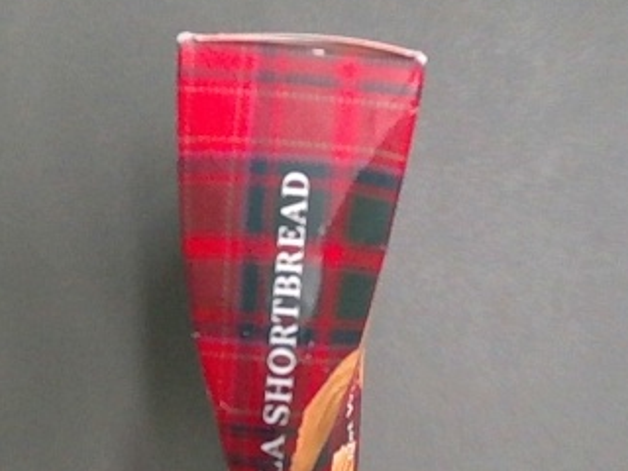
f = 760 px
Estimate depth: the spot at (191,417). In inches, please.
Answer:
12.6in.
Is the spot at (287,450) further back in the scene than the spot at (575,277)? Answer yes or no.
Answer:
No.
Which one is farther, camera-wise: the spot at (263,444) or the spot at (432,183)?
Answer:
The spot at (432,183).
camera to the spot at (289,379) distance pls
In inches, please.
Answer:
5.2in.
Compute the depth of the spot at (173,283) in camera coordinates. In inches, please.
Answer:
12.6in.
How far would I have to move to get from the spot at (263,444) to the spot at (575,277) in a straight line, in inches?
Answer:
8.8in.
